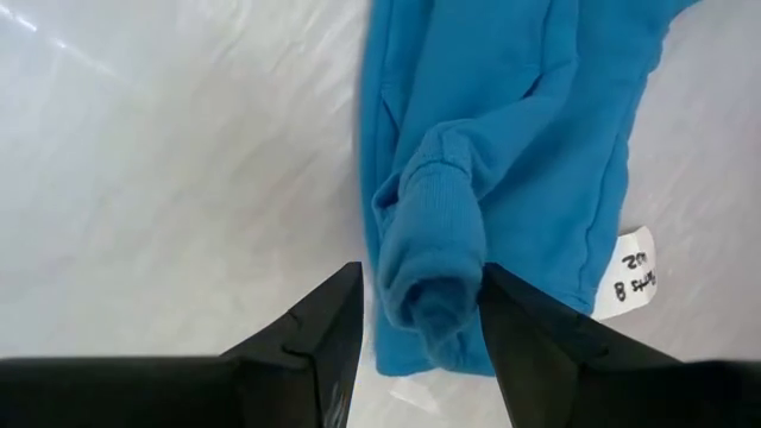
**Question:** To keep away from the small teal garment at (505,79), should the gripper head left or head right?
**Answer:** Left

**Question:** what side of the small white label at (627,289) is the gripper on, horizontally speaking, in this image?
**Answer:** Left

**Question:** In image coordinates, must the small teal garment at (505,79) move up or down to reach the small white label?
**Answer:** Down

